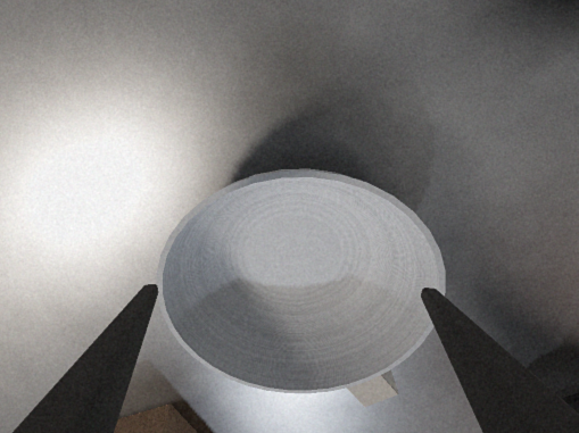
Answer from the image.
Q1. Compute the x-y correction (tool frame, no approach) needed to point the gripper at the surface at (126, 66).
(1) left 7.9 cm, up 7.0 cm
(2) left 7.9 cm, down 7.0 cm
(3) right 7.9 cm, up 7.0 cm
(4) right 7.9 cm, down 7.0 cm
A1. (1)

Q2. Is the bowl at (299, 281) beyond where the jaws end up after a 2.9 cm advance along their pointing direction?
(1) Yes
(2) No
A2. (1)

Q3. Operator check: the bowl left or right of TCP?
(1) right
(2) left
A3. (1)

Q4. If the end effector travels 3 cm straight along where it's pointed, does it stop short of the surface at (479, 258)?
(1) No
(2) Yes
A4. (2)

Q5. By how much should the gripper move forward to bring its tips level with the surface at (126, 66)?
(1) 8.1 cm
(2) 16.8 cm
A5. (1)

